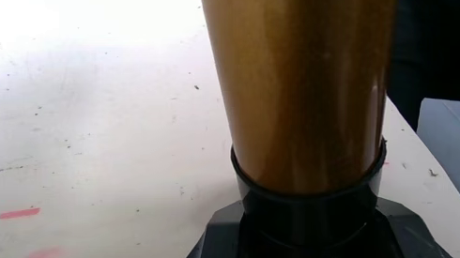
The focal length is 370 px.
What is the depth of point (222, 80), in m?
0.062
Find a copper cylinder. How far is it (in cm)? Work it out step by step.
Pixel: (322, 90)
Edges: (217, 69), (387, 69)
Size in pixels = 387 − 217 = 170 px
Actual size ≈ 2.7 cm
Distance from the camera = focal length × actual size ÷ size in pixels = 370 × 2.7 ÷ 170 = 5.9 cm
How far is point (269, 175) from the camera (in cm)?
6.5
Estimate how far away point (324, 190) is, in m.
0.065
